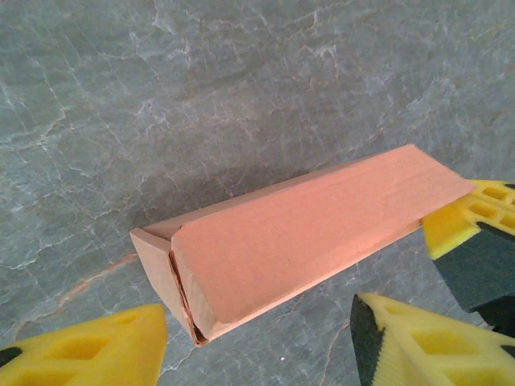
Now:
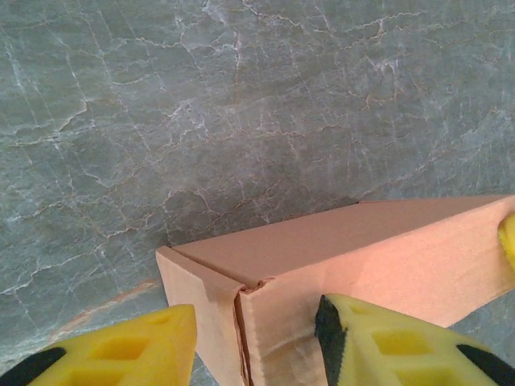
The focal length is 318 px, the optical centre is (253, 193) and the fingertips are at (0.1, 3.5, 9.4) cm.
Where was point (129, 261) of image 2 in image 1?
[115, 237]
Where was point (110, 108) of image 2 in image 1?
[84, 113]
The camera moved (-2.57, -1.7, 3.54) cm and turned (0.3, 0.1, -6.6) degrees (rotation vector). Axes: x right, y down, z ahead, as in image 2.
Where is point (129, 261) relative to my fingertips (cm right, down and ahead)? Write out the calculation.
Same point in image 1: (115, 237)
Lens distortion: small
Corrected for the turn = (115, 237) rotated by (-0.3, -0.1, 6.6) degrees = (110, 223)
Shift in y = 223 − 261 = -38 px
Pixels from centre = 223 − 193 = 30 px
Depth = (focal length × move down − pixels from centre × move ahead) ÷ shift = (318 × (-1.7) − 30 × 3.54) ÷ (-38) = (-540.6 − 106.2) ÷ (-38) = -646.8 ÷ (-38) = 17.0 cm
Right of the camera = (x − centre x) × depth ÷ focal length = (129 − 253) × 17.0 ÷ 318 = -6.6 cm
Down from the camera = (y − centre y) × depth ÷ focal length = (261 − 193) × 17.0 ÷ 318 = 3.6 cm
From the fingertips = (right, down, depth) − fingertips = (-6.6, 3.6, 17.0) − (0.1, 3.5, 9.4) = (-6.7, 0.1, 7.6) cm
Between the fingers? no
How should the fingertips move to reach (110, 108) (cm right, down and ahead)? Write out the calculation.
Same point in image 1: (84, 113)
Lens distortion: small
Corrected for the turn = (84, 113) rotated by (-0.3, -0.1, 6.6) degrees = (94, 96)
Shift in x = 94 − 110 = -16 px
Pixels from centre = 94 − 253 = -159 px
Depth = (focal length × move right − pixels from centre × move ahead) ÷ shift = (318 × (-2.57) − (-159) × 3.54) ÷ (-16) = (-817.26 − (-562.86)) ÷ (-16) = -254.4 ÷ (-16) = 15.9 cm
Right of the camera = (x − centre x) × depth ÷ focal length = (110 − 253) × 15.9 ÷ 318 = -7.2 cm
Down from the camera = (y − centre y) × depth ÷ focal length = (108 − 193) × 15.9 ÷ 318 = -4.2 cm
From the fingertips = (right, down, depth) − fingertips = (-7.2, -4.2, 15.9) − (0.1, 3.5, 9.4) = (-7.3, -7.7, 6.5) cm
Between the fingers? no
